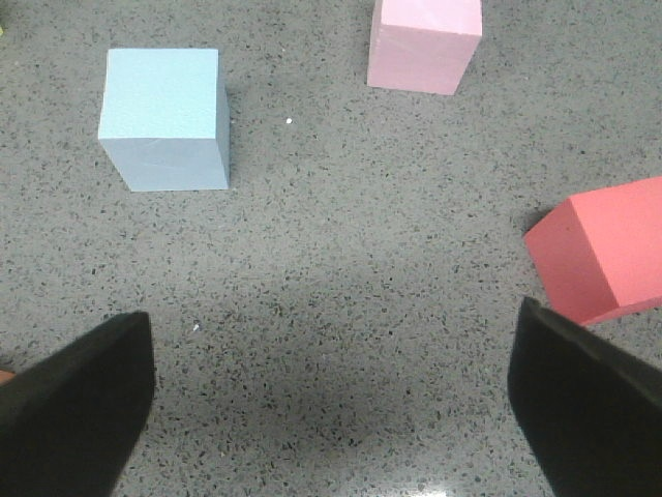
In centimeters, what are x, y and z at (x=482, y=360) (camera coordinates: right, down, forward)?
(8.6, 7.7, 29.1)

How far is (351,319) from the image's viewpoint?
29.6 cm

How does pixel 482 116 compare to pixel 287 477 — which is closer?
pixel 287 477

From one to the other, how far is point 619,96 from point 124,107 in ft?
1.100

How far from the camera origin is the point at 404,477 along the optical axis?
0.265 m

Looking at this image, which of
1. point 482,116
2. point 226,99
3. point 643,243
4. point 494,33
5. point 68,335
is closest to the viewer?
point 643,243

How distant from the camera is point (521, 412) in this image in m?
0.095

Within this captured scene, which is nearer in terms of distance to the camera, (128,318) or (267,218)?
(128,318)

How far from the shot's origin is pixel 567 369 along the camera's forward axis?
8.2cm

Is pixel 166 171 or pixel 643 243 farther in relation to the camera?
pixel 166 171

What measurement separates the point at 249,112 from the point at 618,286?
243 millimetres

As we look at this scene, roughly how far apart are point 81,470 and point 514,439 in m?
0.255

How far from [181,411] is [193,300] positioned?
0.060m

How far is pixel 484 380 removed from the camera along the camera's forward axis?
0.287 metres

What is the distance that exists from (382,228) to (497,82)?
0.480 feet

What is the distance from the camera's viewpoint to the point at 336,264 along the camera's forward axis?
308 mm

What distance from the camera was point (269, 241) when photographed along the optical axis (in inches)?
12.24

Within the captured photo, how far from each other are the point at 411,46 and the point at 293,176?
0.363 ft

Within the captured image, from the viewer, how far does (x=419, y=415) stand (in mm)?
278

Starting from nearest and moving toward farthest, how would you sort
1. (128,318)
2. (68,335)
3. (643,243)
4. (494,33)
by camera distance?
(128,318)
(643,243)
(68,335)
(494,33)

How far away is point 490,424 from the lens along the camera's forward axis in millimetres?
279

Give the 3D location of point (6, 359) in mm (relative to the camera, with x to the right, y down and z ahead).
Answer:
(-174, 72, 274)

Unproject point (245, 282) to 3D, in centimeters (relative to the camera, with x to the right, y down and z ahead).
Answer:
(-5.1, 3.3, 30.0)
